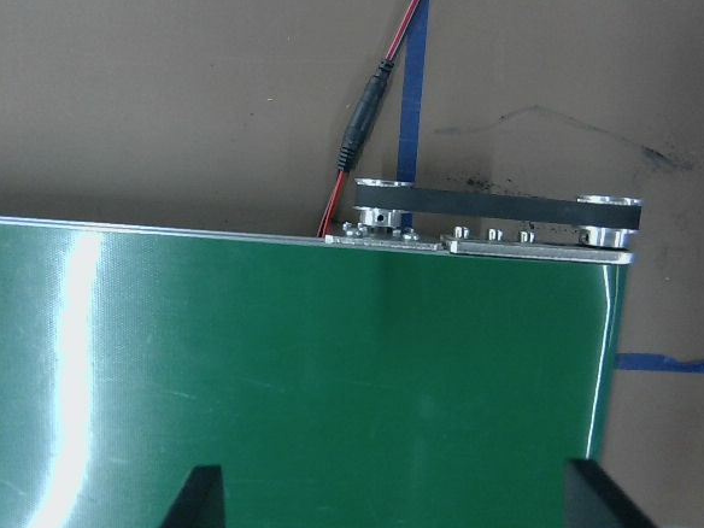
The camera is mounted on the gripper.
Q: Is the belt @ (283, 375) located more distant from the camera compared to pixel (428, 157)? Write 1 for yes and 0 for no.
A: 0
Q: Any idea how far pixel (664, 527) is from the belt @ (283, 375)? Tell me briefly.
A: Just about 262 millimetres.
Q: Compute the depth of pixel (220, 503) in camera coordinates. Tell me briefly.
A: I'd estimate 142 millimetres.
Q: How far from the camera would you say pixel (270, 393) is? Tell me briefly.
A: I'd estimate 242 millimetres.
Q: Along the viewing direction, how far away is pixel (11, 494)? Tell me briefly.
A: Roughly 244 millimetres from the viewpoint.
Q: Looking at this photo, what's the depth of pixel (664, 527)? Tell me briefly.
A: 334 millimetres, roughly.
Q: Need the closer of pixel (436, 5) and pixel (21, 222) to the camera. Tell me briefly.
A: pixel (21, 222)
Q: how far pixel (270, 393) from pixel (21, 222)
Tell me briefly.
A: 126 millimetres or so.
